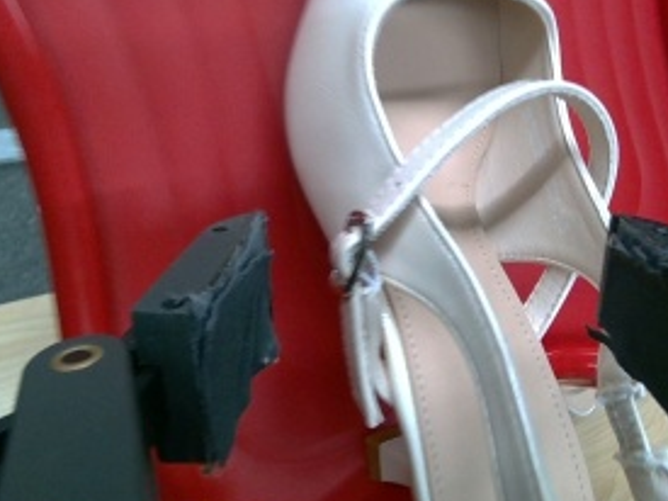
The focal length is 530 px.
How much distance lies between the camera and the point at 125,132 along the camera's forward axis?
14.7 centimetres

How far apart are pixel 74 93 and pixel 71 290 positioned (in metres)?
0.05

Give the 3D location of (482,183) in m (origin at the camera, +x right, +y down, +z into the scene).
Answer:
(0.046, -0.021, 0.159)

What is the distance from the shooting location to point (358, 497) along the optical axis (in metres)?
0.19

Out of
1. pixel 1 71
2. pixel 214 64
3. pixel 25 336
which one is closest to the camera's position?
pixel 1 71

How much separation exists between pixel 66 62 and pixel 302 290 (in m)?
0.09

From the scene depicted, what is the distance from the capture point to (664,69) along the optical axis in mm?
230

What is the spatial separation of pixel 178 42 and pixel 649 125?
20.6 centimetres

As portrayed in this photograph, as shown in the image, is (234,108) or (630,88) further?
(630,88)

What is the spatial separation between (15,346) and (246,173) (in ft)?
1.31

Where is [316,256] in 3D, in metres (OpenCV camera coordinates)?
(-0.005, 0.002, 0.171)

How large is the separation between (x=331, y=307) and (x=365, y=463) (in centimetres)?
5.8

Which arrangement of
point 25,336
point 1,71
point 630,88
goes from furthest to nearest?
1. point 25,336
2. point 630,88
3. point 1,71

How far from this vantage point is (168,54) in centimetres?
15.0

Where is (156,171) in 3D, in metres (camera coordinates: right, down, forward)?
(-0.049, -0.022, 0.151)

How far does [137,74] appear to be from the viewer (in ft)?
0.48

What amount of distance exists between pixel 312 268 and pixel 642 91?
0.18 m

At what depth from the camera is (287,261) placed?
0.550 feet

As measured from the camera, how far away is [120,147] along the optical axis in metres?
0.15

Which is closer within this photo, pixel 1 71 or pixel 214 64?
pixel 1 71

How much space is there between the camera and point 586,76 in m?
0.22

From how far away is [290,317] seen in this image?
0.557 ft

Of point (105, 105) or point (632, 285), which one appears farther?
point (105, 105)
